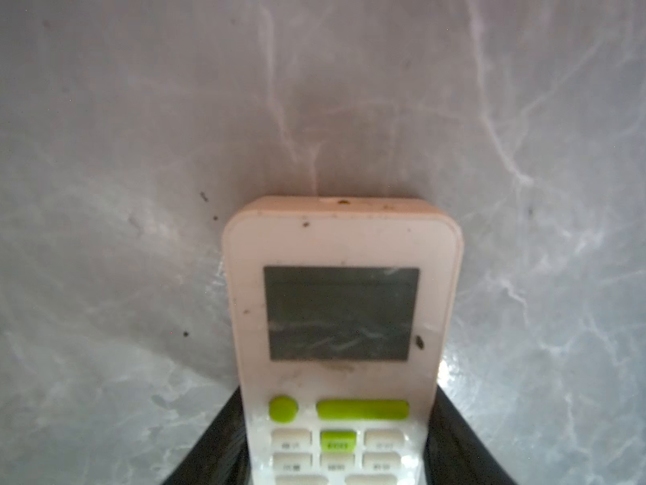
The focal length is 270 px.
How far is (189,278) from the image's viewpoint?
0.08 metres

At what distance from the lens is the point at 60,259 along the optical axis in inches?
3.26

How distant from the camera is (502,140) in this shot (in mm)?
66

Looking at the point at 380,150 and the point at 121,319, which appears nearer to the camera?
the point at 380,150

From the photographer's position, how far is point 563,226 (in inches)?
2.91

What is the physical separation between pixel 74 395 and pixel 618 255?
185 millimetres

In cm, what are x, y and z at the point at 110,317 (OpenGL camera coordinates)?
(-6.6, -2.2, -9.0)

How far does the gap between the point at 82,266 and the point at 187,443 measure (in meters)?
0.07

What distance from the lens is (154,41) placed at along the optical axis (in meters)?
0.06

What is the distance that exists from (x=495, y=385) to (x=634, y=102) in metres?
0.09

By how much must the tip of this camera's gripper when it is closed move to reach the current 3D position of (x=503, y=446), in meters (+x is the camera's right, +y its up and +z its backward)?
(0.069, -0.028, -0.012)

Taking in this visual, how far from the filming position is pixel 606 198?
70 millimetres

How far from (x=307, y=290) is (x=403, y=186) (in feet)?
0.12

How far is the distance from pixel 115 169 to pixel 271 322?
0.05 metres

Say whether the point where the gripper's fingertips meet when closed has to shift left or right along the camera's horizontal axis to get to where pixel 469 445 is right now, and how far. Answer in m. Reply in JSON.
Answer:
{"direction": "right", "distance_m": 0.030}

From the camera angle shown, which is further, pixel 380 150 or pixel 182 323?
pixel 182 323

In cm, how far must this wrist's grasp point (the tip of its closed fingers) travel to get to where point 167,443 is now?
7.0

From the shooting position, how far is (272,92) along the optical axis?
65 mm

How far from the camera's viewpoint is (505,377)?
9.4 cm

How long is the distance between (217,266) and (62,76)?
0.05m

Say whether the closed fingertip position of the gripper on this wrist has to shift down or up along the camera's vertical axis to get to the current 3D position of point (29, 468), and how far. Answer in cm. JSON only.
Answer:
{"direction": "down", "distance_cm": 3.6}

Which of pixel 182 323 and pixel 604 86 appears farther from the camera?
pixel 182 323

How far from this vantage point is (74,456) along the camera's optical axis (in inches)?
4.50

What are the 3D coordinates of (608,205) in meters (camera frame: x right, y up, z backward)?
(0.080, 0.010, -0.071)

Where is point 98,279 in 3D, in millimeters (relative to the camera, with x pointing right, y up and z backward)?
(-67, -10, -85)
